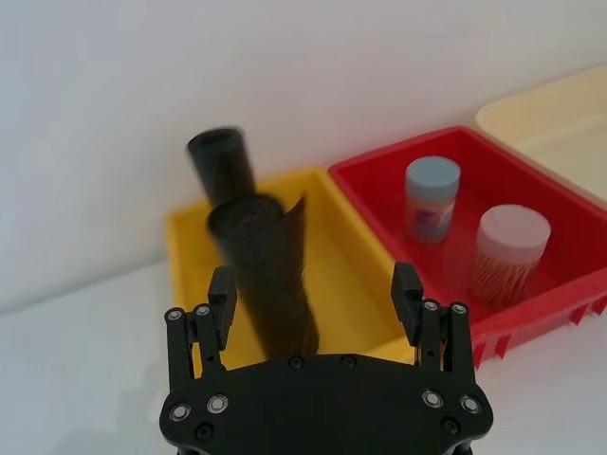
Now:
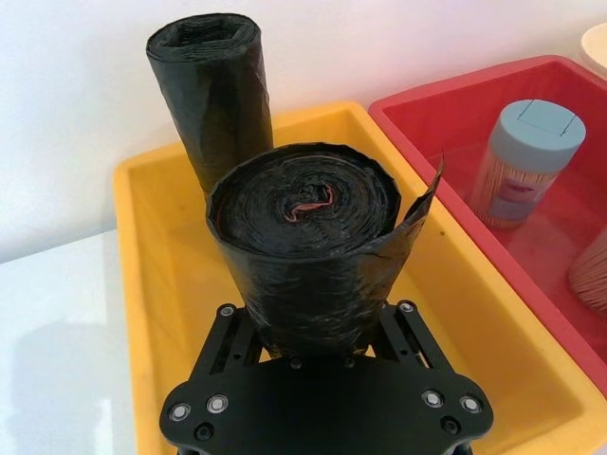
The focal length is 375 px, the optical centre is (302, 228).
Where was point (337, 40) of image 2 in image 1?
[303, 129]
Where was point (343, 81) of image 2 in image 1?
[312, 153]
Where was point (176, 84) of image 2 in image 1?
[201, 165]
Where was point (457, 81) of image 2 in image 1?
[388, 148]
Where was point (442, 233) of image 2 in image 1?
[364, 242]
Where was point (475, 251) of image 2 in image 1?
[381, 250]
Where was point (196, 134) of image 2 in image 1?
[212, 190]
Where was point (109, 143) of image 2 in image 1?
[161, 202]
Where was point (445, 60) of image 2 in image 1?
[384, 134]
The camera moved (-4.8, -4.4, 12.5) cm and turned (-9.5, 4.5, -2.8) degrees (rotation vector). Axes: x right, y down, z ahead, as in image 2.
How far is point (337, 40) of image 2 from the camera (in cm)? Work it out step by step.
Match in image 1: (303, 129)
Lens distortion: small
Without the rotation = (303, 129) rotated by (9.5, -4.5, 2.8) degrees = (279, 58)
Disparity in x = 279 − 337 = -58 px
Pixels from centre = 279 − 302 = -23 px
Depth = (focal length × move right − pixels from centre × move ahead) ÷ disparity = (375 × (-4.8) − (-23) × 12.5) ÷ (-58) = (-1800 − (-287.5)) ÷ (-58) = -1512.5 ÷ (-58) = 26.1 cm
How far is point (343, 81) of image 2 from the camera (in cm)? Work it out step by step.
Match in image 1: (312, 153)
Lens distortion: small
Without the rotation = (312, 153) rotated by (9.5, -4.5, 2.8) degrees = (288, 85)
Disparity in x = 288 − 343 = -55 px
Pixels from centre = 288 − 302 = -14 px
Depth = (focal length × move right − pixels from centre × move ahead) ÷ disparity = (375 × (-4.8) − (-14) × 12.5) ÷ (-55) = (-1800 − (-175)) ÷ (-55) = -1625 ÷ (-55) = 29.5 cm
